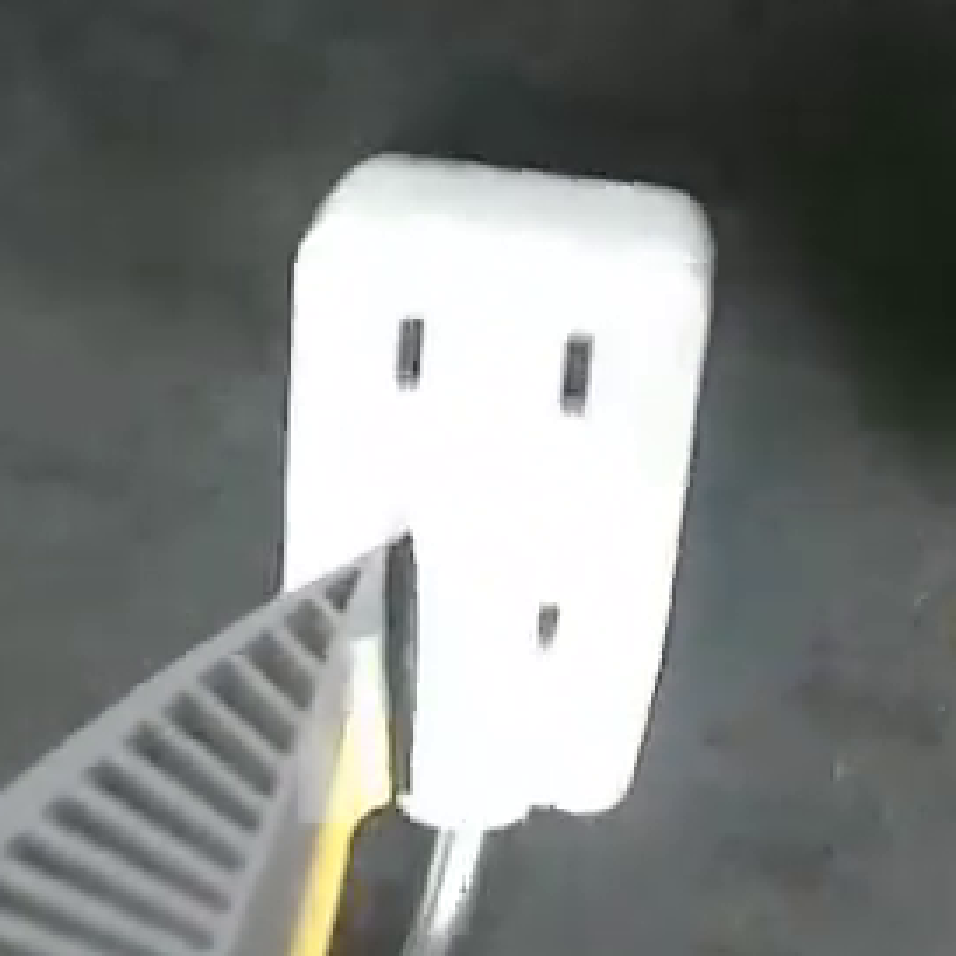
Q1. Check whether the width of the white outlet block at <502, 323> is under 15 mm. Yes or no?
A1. No.

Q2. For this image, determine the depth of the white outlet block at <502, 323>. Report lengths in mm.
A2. The camera is 121 mm from the white outlet block at <502, 323>.

